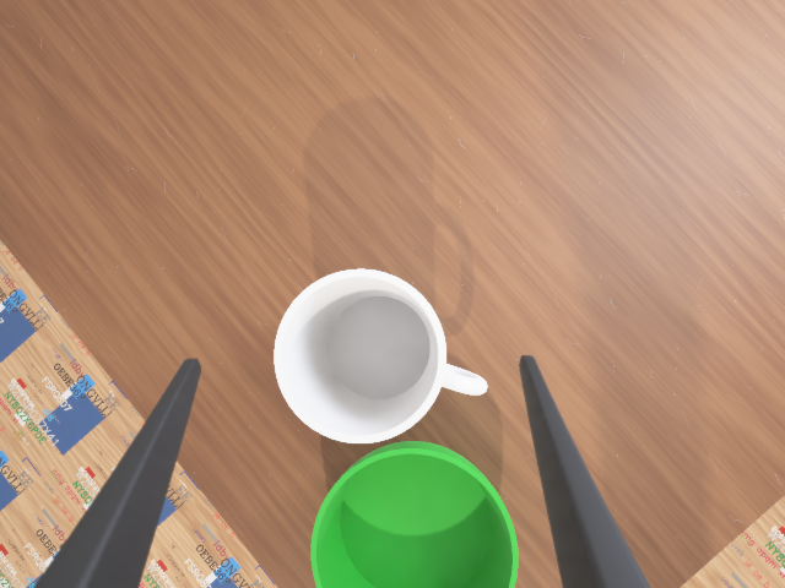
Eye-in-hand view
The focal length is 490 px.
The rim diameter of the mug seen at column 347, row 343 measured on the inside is 8.8 centimeters.
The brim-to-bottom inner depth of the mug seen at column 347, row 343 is 11.5 centimeters.
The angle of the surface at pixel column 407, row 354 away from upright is 90 degrees.
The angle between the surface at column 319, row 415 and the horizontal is 88 degrees.
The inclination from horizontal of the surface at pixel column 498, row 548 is 80 degrees.
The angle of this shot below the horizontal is 85 degrees.
